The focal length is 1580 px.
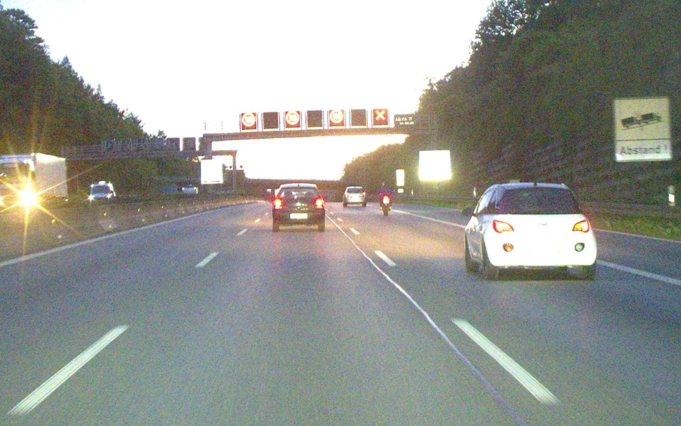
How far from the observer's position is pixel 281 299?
19846 mm

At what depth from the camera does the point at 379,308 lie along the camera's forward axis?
1845 cm

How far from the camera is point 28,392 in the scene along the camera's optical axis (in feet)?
37.0

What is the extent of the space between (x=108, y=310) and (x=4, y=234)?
14.1 metres

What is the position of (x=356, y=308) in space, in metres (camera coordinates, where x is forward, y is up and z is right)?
(18.49, -1.11, 0.19)

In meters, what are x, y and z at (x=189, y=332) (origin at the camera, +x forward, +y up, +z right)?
(15.51, -1.16, -1.48)

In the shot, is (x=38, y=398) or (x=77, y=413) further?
(x=38, y=398)

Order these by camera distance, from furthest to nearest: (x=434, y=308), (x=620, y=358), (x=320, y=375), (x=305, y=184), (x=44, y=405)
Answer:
1. (x=305, y=184)
2. (x=434, y=308)
3. (x=620, y=358)
4. (x=320, y=375)
5. (x=44, y=405)

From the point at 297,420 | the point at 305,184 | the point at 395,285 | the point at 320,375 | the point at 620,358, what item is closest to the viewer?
the point at 297,420

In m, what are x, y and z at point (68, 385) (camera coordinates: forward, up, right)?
(11.67, -1.26, -2.01)

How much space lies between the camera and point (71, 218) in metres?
40.3

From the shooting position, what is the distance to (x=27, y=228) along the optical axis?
114 ft

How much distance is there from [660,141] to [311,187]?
1537 cm

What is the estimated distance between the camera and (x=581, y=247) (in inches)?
872

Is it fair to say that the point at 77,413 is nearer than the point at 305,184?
Yes

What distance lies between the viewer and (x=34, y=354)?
44.9 ft

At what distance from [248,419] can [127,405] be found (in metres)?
1.06

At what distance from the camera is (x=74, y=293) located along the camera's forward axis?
840 inches

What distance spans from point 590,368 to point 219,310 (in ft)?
21.5

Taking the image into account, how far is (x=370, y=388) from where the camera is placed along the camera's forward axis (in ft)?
37.2

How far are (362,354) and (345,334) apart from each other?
65.1 inches

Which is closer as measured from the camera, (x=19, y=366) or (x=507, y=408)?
(x=507, y=408)

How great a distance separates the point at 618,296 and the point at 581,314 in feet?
8.61
